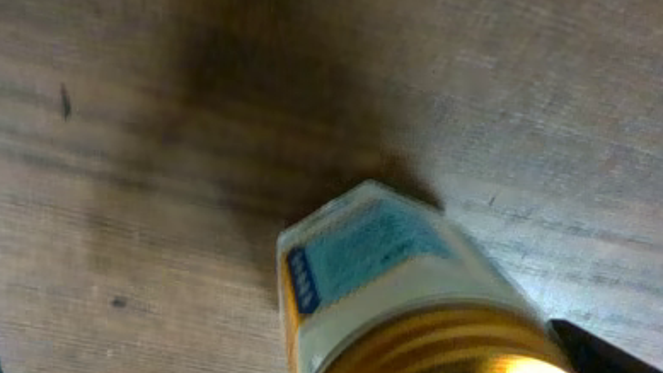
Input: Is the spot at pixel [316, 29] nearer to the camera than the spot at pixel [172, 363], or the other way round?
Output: When the spot at pixel [172, 363] and the spot at pixel [316, 29] are compared by distance to the camera, the closer is the spot at pixel [316, 29].
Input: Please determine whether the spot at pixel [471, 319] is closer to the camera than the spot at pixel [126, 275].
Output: yes
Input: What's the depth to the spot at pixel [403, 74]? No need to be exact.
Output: The spot at pixel [403, 74] appears at a camera distance of 11 cm.
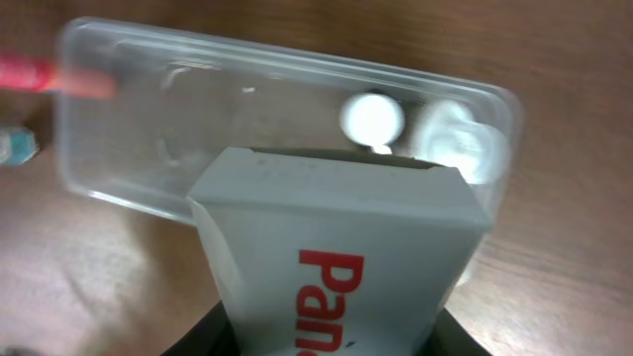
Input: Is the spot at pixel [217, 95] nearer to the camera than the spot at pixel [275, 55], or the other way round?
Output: When the spot at pixel [275, 55] and the spot at pixel [217, 95] are compared by distance to the camera, the closer is the spot at pixel [275, 55].
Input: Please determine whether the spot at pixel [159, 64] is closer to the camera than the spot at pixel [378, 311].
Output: no
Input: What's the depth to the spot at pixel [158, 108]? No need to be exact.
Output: The spot at pixel [158, 108] appears at a camera distance of 34 cm.
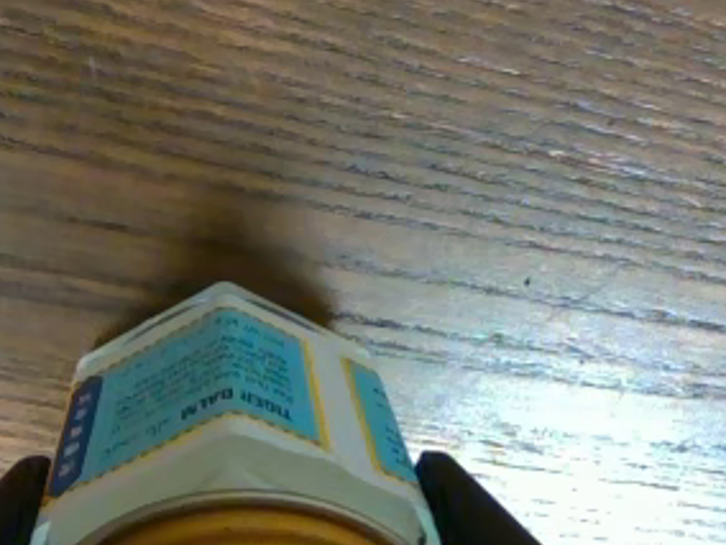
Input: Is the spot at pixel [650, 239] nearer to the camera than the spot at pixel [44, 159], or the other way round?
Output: When the spot at pixel [44, 159] and the spot at pixel [650, 239] are compared by distance to the camera, the closer is the spot at pixel [44, 159].
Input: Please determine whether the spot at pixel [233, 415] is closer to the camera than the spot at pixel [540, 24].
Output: yes
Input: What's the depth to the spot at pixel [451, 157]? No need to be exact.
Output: The spot at pixel [451, 157] appears at a camera distance of 11 cm.
